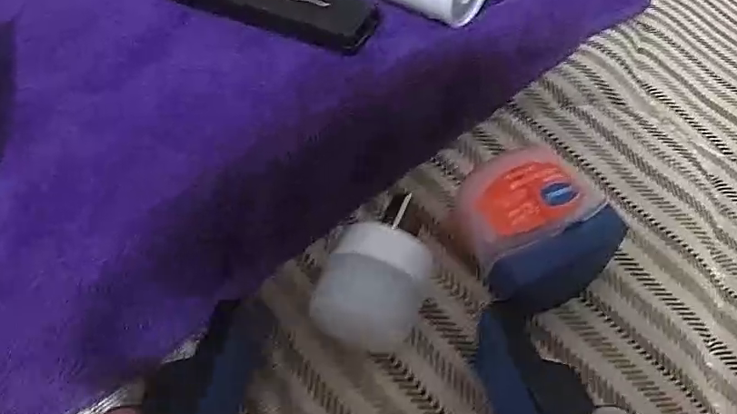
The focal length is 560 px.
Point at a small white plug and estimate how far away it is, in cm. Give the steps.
Location: (369, 300)
Endpoints: (350, 346), (396, 226)
Apparent span = √((396 - 350)² + (346 - 226)²) = 129 px
Actual span ≈ 2.8 cm
Depth = focal length · actual span / apparent span = 560 · 2.8 / 129 = 12.2 cm
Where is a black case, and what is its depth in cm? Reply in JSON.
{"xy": [273, 5], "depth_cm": 17.7}
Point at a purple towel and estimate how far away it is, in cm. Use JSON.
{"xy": [157, 179], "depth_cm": 14.6}
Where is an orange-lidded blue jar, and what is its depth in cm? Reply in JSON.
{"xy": [538, 222], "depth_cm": 12.1}
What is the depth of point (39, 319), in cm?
8.8
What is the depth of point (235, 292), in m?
0.121
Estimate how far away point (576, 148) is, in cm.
15.7
